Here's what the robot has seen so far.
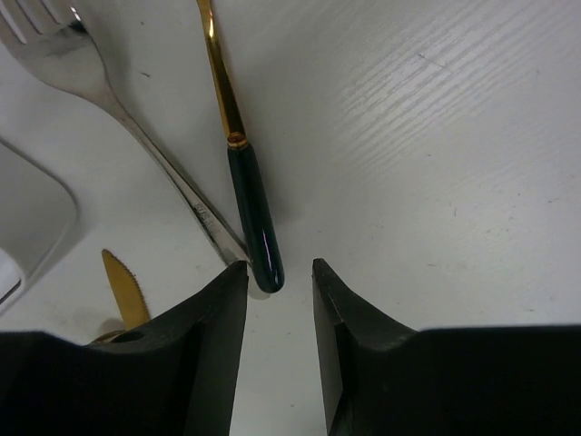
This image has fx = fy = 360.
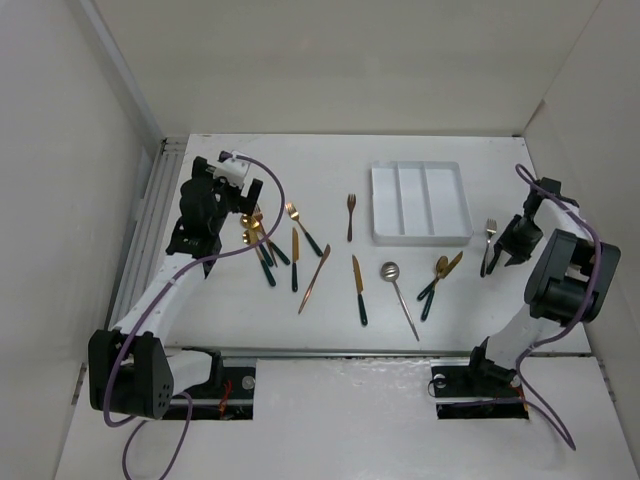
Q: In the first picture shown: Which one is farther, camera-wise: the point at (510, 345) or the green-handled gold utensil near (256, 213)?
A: It would be the green-handled gold utensil near (256, 213).
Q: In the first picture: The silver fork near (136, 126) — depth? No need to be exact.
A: Approximately 141 mm.
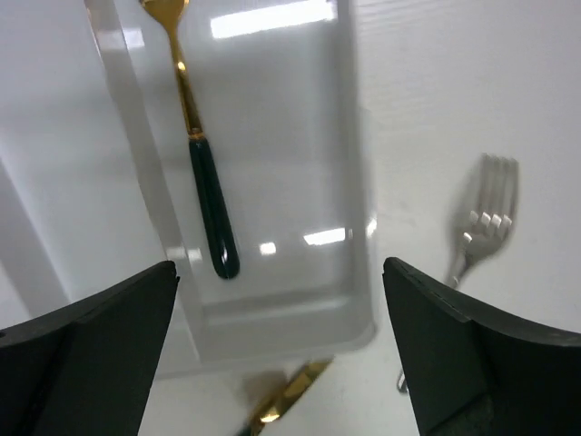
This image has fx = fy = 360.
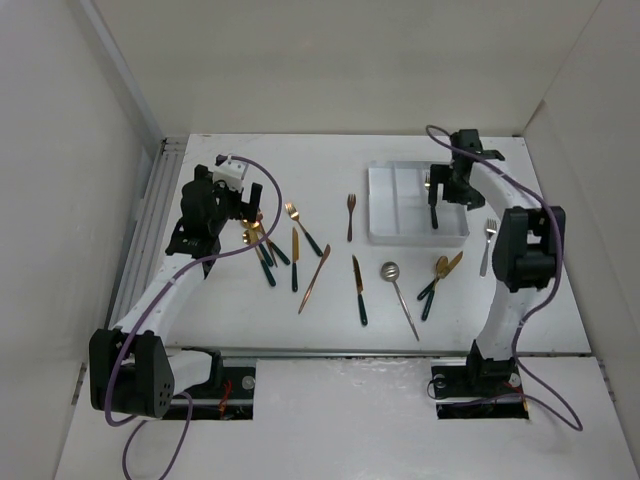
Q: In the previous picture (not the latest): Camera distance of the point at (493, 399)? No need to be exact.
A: 68 mm from the camera.
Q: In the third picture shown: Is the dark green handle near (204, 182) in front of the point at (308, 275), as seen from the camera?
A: Yes
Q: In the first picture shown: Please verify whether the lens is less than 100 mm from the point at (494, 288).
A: No
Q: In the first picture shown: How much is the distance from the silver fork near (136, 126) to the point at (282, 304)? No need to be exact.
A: Somewhere around 126 mm.
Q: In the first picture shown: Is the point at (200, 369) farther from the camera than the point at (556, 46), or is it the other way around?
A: The point at (556, 46) sits farther back.
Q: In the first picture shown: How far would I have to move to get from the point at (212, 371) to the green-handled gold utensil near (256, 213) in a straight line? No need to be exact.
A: Estimated: 82 mm.
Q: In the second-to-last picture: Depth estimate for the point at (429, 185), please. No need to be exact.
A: Maybe 208 mm.
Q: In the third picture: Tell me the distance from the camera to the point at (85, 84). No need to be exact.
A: Its depth is about 165 mm.
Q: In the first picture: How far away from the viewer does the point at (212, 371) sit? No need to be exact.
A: Close to 83 mm.
